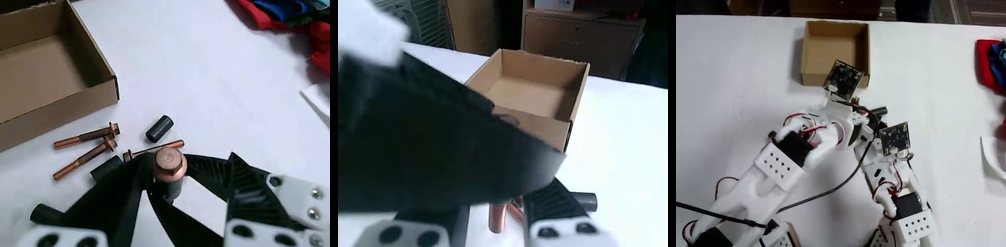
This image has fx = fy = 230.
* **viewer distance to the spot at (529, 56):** 15.3 in.
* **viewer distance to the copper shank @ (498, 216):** 5.6 in.
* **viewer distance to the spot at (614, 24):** 37.9 in.
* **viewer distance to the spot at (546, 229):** 3.0 in.
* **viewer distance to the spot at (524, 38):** 44.6 in.
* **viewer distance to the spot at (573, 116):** 10.4 in.
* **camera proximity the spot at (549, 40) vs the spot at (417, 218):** The spot at (417, 218).
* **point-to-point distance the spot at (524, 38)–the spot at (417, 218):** 45.1 in.
